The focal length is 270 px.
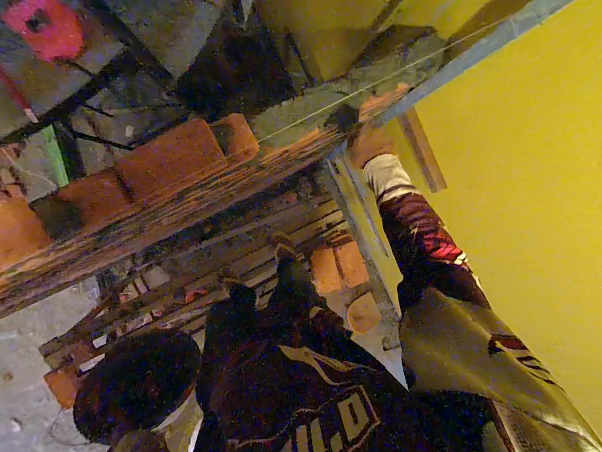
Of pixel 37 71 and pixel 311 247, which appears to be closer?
pixel 37 71

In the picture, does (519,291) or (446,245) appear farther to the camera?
(519,291)

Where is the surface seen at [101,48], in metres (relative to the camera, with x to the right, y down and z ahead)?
(-0.411, -0.364, 0.558)

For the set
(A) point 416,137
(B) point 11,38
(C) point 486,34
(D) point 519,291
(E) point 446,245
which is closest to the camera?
(E) point 446,245

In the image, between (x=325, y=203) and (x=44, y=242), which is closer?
(x=44, y=242)

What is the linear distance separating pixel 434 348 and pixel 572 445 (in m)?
0.114

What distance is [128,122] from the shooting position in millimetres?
703

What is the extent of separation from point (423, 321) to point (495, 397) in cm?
11.8

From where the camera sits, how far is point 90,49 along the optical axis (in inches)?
21.47

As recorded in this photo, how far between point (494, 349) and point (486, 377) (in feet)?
0.104

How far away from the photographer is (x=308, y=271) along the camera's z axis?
1260 millimetres

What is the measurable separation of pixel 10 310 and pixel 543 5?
2.179 m

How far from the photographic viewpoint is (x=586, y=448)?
0.173 m

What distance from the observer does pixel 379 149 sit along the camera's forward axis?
1.144 metres

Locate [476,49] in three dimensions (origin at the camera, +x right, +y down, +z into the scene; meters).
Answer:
(0.377, -0.377, 0.581)

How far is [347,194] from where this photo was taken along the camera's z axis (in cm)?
129.4

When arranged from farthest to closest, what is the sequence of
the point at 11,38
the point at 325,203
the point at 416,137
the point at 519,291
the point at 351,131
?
the point at 325,203 → the point at 351,131 → the point at 416,137 → the point at 519,291 → the point at 11,38

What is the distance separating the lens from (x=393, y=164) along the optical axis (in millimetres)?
464

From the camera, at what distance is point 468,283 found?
14.25 inches

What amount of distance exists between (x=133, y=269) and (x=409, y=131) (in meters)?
1.963

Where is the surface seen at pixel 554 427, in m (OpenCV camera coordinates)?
(0.171, 0.135, 0.182)

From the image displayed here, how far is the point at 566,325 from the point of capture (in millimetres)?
541

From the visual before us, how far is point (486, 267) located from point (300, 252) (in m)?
0.720
